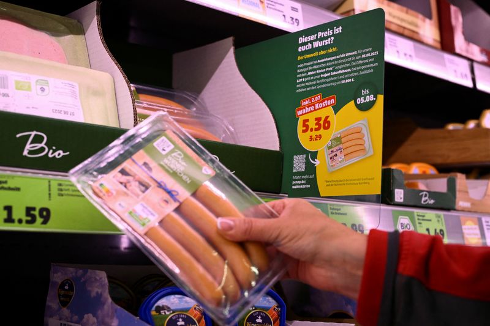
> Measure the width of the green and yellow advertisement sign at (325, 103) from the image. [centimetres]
17.0
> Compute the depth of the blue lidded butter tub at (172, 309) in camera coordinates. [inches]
46.2
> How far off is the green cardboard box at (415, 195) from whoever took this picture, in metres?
1.459
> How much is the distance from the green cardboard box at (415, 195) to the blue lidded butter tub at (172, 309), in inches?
20.3
